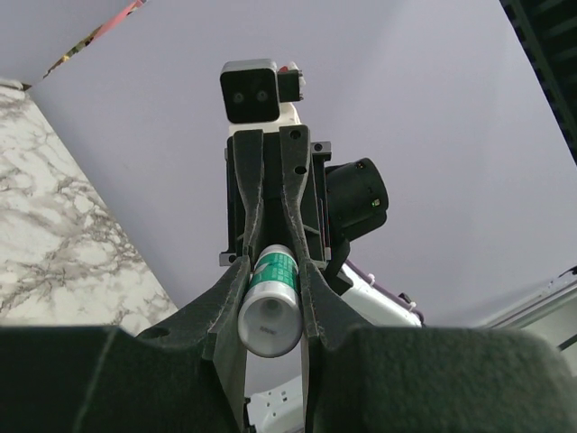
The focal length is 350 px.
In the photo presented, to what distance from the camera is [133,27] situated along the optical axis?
2.517ft

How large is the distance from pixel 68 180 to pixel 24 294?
30.7cm

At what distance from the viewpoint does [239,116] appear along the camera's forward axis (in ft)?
0.895

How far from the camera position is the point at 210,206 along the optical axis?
0.822 metres

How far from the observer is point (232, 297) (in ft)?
0.323

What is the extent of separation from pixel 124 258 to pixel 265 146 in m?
0.615

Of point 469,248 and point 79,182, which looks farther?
point 469,248

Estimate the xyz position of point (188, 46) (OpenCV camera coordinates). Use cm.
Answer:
(-22.5, -38.2, 76.8)

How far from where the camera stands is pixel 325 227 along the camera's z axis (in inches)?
10.14

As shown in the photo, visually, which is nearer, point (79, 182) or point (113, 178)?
point (79, 182)

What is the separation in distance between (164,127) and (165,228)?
23.3 centimetres

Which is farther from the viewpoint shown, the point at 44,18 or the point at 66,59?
the point at 66,59

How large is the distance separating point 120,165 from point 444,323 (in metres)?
0.852

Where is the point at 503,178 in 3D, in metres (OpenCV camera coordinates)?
(0.474, -0.095, 0.783)

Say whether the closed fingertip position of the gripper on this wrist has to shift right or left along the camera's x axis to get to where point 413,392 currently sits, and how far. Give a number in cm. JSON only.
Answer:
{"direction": "right", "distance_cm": 1.7}

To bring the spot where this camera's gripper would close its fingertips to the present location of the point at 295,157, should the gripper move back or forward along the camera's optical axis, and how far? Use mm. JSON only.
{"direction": "forward", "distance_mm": 84}

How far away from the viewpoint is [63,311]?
534mm

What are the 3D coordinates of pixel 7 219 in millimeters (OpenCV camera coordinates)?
(-434, -2, 534)

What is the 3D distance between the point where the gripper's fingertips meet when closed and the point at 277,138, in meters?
0.131

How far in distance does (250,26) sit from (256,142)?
633mm

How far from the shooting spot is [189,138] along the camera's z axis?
800mm

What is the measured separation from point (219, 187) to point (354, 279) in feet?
1.616

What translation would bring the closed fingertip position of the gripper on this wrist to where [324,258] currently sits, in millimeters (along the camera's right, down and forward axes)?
(29, 6, 88)

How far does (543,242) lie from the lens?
31.59 inches

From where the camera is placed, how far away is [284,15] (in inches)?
29.51
